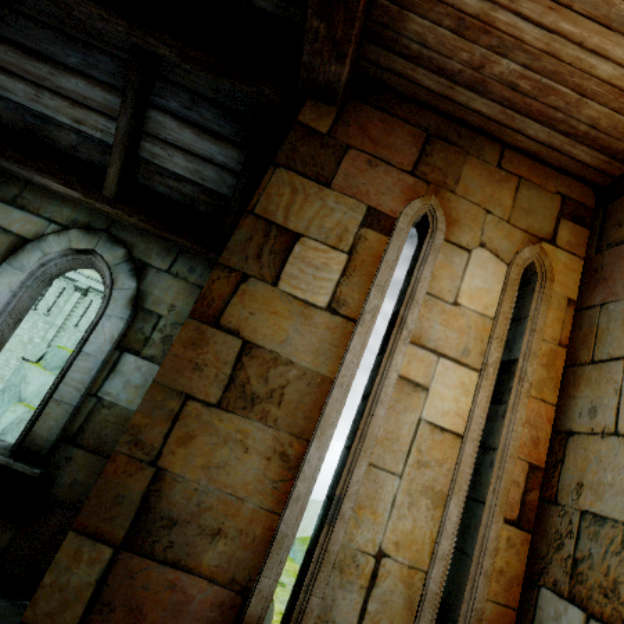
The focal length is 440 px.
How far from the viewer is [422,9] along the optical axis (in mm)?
2707

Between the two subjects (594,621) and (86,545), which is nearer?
(594,621)

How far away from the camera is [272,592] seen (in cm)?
271

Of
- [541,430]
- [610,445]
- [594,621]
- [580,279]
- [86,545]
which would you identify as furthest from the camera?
[580,279]

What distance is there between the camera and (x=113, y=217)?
15.4ft

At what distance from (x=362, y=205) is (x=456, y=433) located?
5.70 feet

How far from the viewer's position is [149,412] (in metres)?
2.84

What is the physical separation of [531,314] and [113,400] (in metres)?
3.82

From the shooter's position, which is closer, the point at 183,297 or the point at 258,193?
the point at 258,193

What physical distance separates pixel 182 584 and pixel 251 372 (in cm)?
115

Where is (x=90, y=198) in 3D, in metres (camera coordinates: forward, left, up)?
(4.57, 2.16, 1.15)

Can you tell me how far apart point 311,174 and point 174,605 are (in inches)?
109

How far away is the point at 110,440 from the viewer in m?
4.46

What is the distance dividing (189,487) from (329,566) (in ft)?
3.01

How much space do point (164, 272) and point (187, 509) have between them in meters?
2.71

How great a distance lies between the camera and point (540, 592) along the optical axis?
2.65 m

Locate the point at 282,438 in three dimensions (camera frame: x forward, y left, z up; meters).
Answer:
(2.88, 0.16, -0.76)

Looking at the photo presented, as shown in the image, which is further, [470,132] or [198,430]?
[470,132]

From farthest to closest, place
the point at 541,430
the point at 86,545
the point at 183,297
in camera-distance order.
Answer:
the point at 183,297 > the point at 541,430 > the point at 86,545

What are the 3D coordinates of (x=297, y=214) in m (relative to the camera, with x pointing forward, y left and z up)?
(3.20, 0.09, 0.72)

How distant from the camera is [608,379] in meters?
2.66

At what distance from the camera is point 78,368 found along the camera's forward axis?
4.54 metres

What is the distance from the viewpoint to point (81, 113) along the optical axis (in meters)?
4.37
